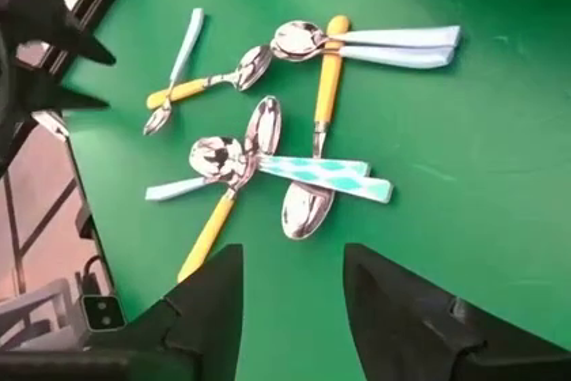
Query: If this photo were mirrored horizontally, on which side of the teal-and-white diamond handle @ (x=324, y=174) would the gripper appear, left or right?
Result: Right
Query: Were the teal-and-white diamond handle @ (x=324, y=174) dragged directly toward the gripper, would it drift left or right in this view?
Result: Left
